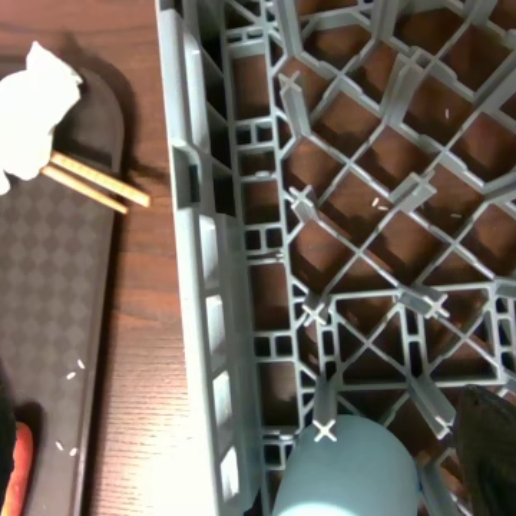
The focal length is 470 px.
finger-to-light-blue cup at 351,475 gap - 14.2 centimetres.
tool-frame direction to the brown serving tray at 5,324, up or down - Down.
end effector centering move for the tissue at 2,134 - Left 16.5 centimetres, up 1.5 centimetres.
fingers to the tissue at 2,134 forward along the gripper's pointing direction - 25.0 centimetres.
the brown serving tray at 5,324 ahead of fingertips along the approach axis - 21.6 centimetres.
